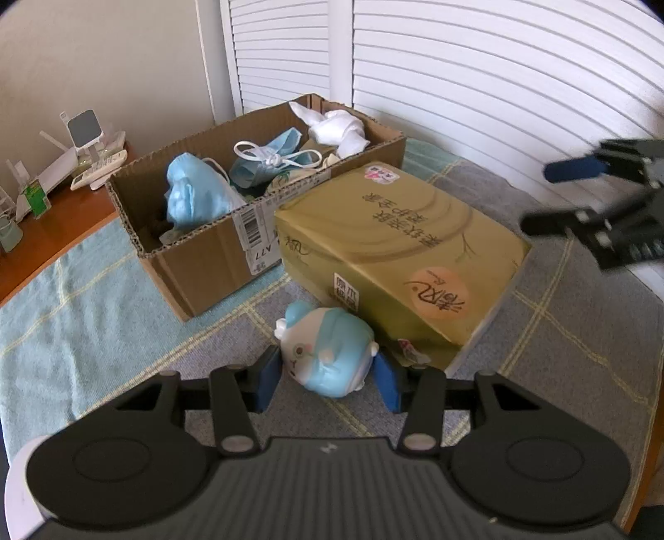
The 3D distance between the point at column 372, row 296 and the point at column 162, row 319 comes to 154 mm.
Measured from the camera, the closer of the point at column 95, row 133 and the point at column 372, row 296 is the point at column 372, row 296.
Measured in 3D, the distance from the point at column 340, row 381 to the point at column 177, row 254 is 110 mm.
Of the point at column 177, row 254 and the point at column 340, row 381, the one sitting further away is the point at column 177, row 254.
Relative to the camera, the point at column 74, row 376 sits at a depth of 167 mm.
